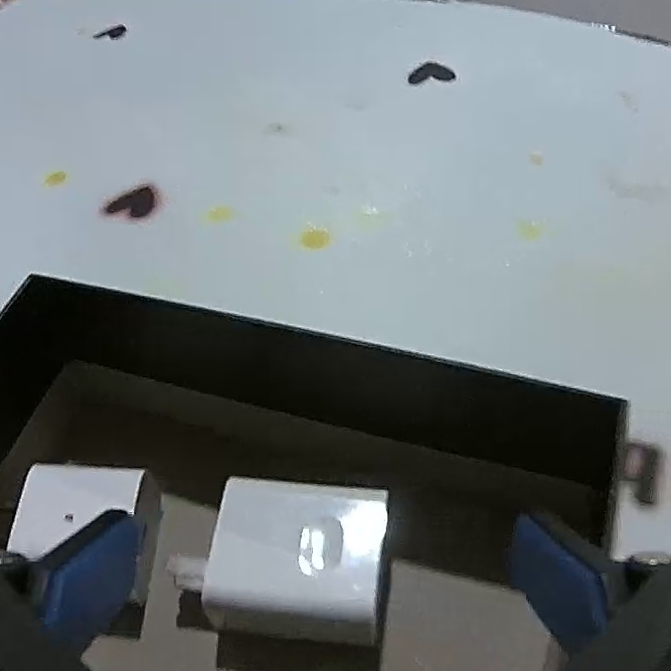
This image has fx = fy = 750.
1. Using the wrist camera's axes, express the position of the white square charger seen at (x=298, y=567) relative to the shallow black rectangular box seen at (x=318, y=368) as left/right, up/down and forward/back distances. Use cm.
left: 0.6; down: 5.7; back: 1.7
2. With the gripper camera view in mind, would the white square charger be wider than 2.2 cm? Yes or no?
Yes
